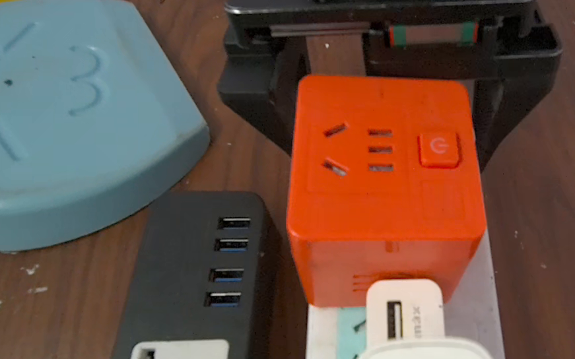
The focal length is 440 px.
Please determine whether point column 533, row 177 is closer to the camera than point column 154, row 252. no
From the camera, how far is point column 261, row 85 (centimeters)? Round it. Say it as you would aloud. sixteen centimetres
Is point column 29, row 74 nearer the camera than point column 226, row 250, or is it the reverse? point column 226, row 250
What's the z-distance of point column 432, row 90 from the camera (centimeters)? Round it. Say it as you would aloud. fourteen centimetres
In this picture, how far from the camera is point column 272, row 334 (centimeters)? Round it. Say it as you would aloud. twenty-one centimetres
Between point column 226, row 250 and point column 154, row 252, how far is it (centimeters)? Round it. Say it as you would aloud. three centimetres
Measure point column 272, row 334 to point column 533, row 177, straight line. Report lengths in centimeters. Round it. Say it as you would aloud. sixteen centimetres
